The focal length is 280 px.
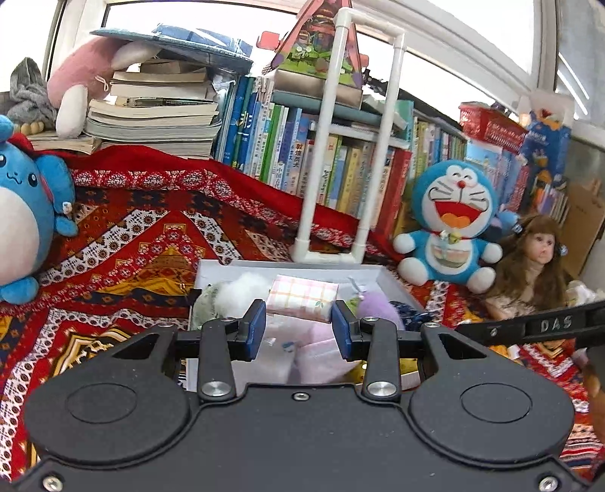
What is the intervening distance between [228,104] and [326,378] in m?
0.367

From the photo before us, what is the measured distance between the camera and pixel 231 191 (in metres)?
0.397

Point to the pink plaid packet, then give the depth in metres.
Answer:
[302, 297], 0.163 metres

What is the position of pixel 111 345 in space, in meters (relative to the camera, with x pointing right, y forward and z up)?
(-0.192, 0.225, -0.108)

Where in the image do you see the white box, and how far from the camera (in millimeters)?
[393,282], 433 millimeters

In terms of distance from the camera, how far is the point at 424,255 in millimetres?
501

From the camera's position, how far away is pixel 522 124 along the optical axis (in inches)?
26.21

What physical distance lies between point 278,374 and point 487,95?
0.954 m

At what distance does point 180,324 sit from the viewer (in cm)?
30.1

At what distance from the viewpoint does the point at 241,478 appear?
34 mm

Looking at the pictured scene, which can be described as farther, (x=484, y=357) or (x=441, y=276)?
(x=441, y=276)

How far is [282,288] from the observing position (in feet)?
0.549

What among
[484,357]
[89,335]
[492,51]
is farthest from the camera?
[492,51]

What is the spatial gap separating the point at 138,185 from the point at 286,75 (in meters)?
0.285

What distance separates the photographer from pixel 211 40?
453 mm

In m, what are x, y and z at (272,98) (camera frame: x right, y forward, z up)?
(-0.043, 0.394, 0.215)

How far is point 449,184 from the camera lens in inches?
17.73

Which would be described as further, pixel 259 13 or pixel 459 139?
pixel 459 139

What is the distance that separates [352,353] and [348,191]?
0.460 m
